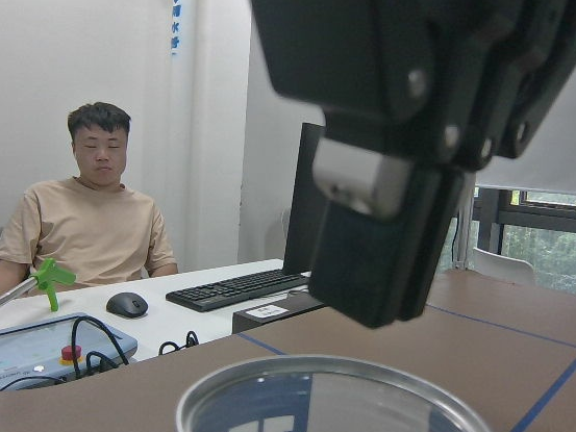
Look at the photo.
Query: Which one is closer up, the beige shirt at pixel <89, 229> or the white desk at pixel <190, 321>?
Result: The white desk
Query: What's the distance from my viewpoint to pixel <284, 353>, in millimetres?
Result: 677 millimetres
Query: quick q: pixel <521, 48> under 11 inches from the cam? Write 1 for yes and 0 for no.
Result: 1
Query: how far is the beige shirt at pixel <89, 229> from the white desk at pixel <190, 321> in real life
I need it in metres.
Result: 0.706 metres
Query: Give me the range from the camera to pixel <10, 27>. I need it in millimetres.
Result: 2138 millimetres
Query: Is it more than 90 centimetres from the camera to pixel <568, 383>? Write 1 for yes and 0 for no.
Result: 0
